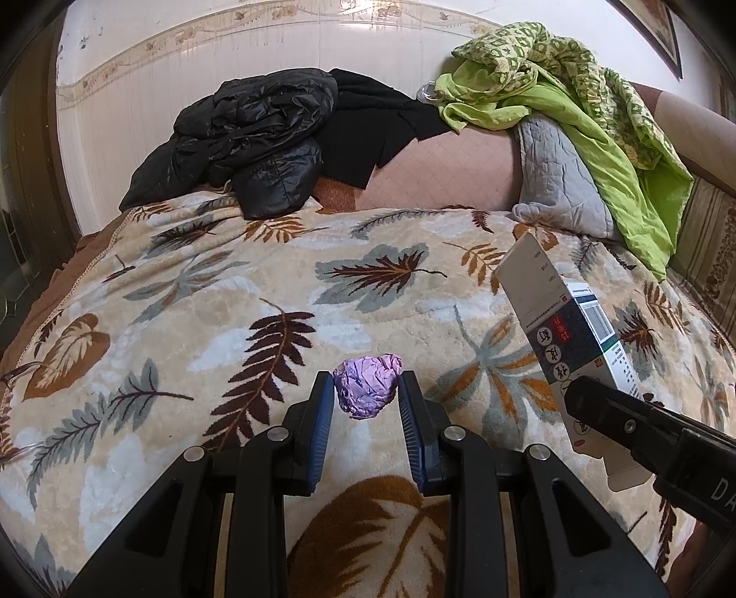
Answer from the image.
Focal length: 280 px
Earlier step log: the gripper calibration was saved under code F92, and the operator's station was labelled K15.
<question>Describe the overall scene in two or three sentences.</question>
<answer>A black gripper reaches over a piece of furniture spread with a beige, leaf-patterned cover, with a crumpled purple ball between its jaws. Another black gripper on the right holds an open box. Dark clothing, a grey quilted item and bright green fabric are piled at the back, near a pale wall.</answer>
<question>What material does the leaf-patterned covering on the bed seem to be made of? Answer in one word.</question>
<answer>Fabric</answer>
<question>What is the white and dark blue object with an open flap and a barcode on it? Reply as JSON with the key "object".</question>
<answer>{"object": "box"}</answer>
<question>Which is nearer in depth, the black jacket located at (239, 138) or the purple paper ball located at (366, 386)?</question>
<answer>the purple paper ball</answer>
<question>Using depth, how far is pixel (235, 122) from the purple paper ball located at (366, 386)?</question>
<answer>21.8 inches</answer>
<question>Does pixel (441, 176) or pixel (540, 338) sit farther from the camera?</question>
<answer>pixel (441, 176)</answer>
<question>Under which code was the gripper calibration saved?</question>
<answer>The gripper calibration was saved under code F92.</answer>
<question>does pixel (347, 101) exceed 7.8 inches in distance from the camera
Return a boolean.</question>
<answer>true</answer>
